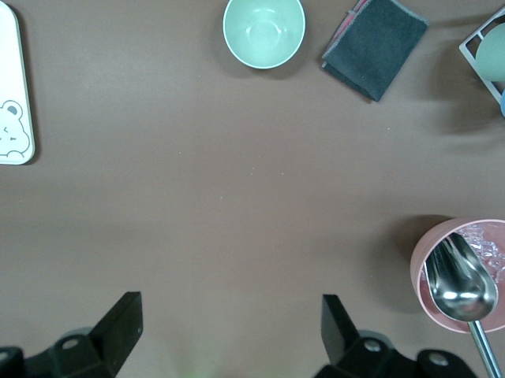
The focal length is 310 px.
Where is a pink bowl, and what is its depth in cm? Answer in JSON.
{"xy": [493, 227], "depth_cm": 50.1}
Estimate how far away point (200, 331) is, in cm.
61.4
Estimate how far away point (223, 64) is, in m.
0.51
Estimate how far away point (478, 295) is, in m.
0.49
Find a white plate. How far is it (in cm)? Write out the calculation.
Pixel: (16, 133)
Opposite edges: (17, 23), (17, 164)
Apparent size = 164 − 23 = 141 px
Real size ≈ 23.6 cm
Depth = focal length × real size / apparent size = 310 × 23.6 / 141 = 51.9 cm
